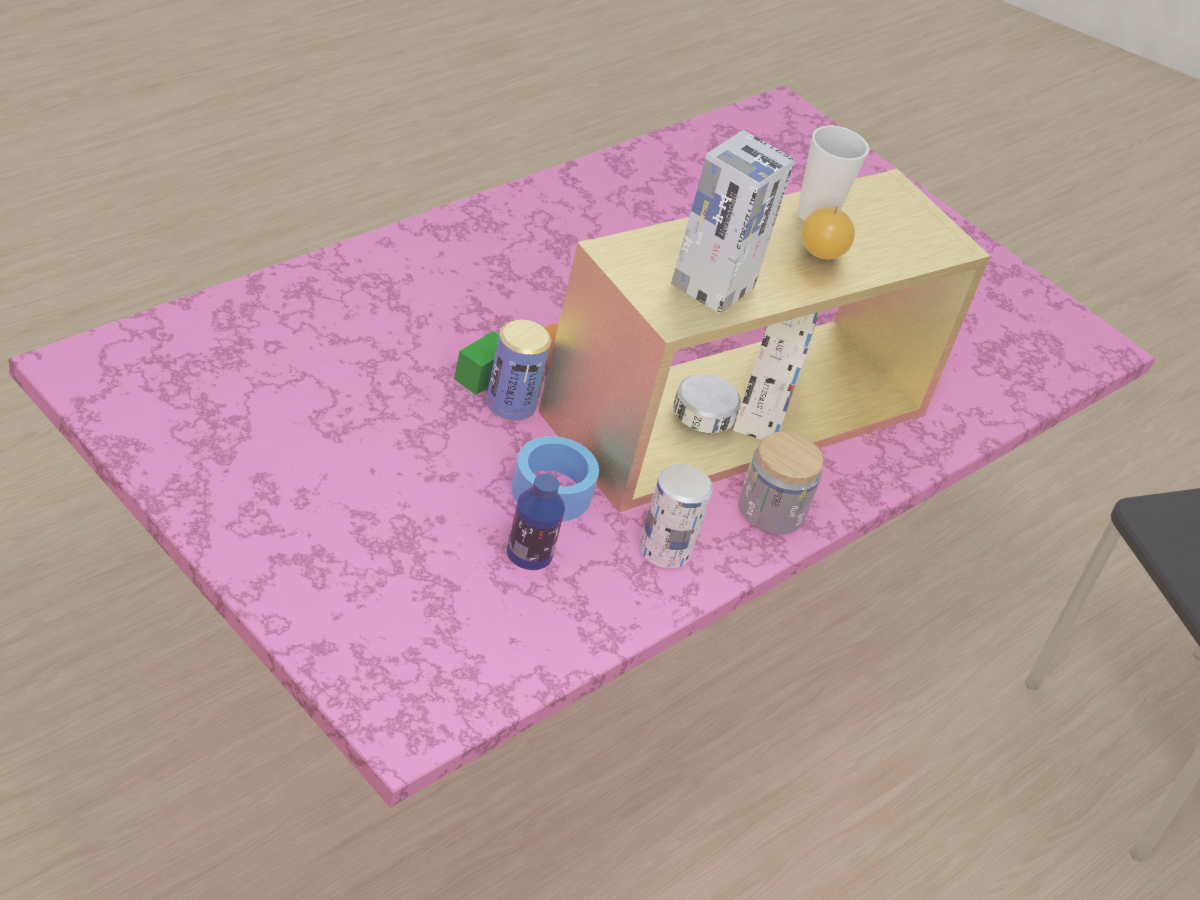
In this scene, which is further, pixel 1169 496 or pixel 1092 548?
pixel 1092 548

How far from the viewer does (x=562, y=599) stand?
2276 millimetres

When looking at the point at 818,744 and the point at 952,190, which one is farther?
the point at 952,190

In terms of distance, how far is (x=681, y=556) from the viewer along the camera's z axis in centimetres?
233.2

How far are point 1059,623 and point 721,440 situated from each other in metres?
1.16

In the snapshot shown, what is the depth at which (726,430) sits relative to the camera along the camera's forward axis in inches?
99.57

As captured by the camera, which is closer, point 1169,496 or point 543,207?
point 543,207

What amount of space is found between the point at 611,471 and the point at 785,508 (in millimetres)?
221

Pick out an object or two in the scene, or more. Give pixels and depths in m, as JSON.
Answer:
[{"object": "can", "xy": [518, 370], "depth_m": 2.424}, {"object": "jar", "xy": [781, 483], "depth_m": 2.368}]

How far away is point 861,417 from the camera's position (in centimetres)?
260.2

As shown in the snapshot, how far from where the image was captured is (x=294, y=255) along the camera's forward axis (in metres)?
4.03

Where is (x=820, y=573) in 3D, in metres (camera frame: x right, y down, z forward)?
(0.416, 0.233, 3.638)

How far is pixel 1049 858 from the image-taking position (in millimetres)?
3246

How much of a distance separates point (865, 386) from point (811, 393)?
86 mm

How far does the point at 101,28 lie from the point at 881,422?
2.62 metres

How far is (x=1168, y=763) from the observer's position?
11.339 ft

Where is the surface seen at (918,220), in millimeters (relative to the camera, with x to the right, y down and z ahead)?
(413, -298, 2500)

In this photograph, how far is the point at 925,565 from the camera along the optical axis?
12.172ft
